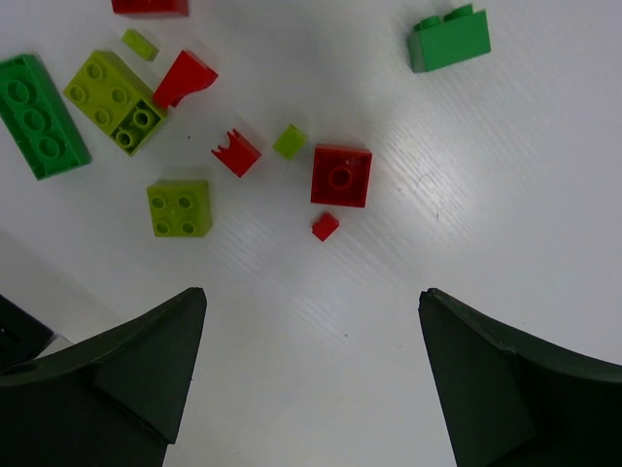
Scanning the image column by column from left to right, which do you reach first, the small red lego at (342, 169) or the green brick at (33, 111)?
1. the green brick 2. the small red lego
1
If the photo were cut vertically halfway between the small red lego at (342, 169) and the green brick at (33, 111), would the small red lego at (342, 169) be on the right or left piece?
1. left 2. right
2
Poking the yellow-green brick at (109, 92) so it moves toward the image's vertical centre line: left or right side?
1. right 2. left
2
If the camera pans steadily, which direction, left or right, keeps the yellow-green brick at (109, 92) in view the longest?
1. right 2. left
2
